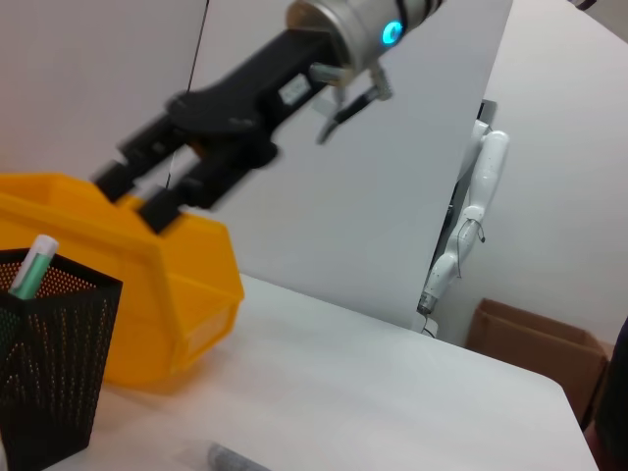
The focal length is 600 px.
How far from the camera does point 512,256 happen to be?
2.752 metres

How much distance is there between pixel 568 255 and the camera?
2.701 m

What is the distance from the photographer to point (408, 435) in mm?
512

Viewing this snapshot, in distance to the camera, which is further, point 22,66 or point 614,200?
point 614,200

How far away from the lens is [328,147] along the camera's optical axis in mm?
847

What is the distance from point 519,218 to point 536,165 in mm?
245

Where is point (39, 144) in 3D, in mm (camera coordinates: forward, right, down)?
(611, -271, -95)

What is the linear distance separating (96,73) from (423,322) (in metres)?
2.047

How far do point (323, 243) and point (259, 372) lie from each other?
33.9cm

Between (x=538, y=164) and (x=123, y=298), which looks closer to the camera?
(x=123, y=298)

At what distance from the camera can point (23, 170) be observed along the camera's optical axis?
0.599 metres

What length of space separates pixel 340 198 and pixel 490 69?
10.27 inches

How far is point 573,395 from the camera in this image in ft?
8.229

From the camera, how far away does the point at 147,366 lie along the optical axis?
0.450 metres

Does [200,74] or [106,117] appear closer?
[106,117]

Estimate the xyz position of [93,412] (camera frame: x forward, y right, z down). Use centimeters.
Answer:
(36.8, -13.0, 10.7)

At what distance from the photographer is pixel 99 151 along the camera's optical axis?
71.9cm

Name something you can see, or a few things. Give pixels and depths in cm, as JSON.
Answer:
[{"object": "green-capped glue", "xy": [31, 268], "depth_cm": 36.2}, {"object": "pen holder", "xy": [49, 364], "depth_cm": 32.1}]
